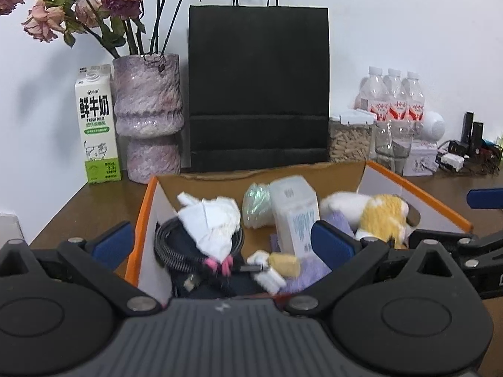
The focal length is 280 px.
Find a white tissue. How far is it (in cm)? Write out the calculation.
Pixel: (210, 222)
Opposite edges: (183, 225), (235, 231)
Size in the image = √((235 - 183)² + (231 - 225)²) = 52 px
Physical size ≈ 4.7 cm
Depth = focal length × physical size / size in the image = 280 × 4.7 / 52 = 25.3 cm
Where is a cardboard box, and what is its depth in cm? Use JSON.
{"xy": [369, 178], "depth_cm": 38.8}
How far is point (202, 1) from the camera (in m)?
0.517
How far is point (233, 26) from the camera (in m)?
0.445
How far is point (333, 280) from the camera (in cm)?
6.8
